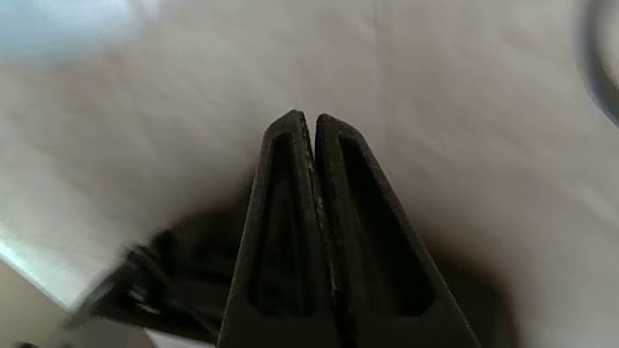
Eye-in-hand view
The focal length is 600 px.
Query: Which is the more distant of the spot at pixel 491,185 and the spot at pixel 469,268?
Result: the spot at pixel 469,268
Query: Which is the more distant of the spot at pixel 526,346 and the spot at pixel 253,126?
Result: the spot at pixel 526,346
Query: Which is the more distant of the spot at pixel 70,69 and the spot at pixel 131,264?
Result: the spot at pixel 70,69
Query: Does the gap between the lens and the spot at pixel 36,306 exceed 200 centimeters?
Result: no
Query: Between the spot at pixel 526,346 and the spot at pixel 253,126, what's the distance (centimeters)?
Result: approx. 45.9 centimeters
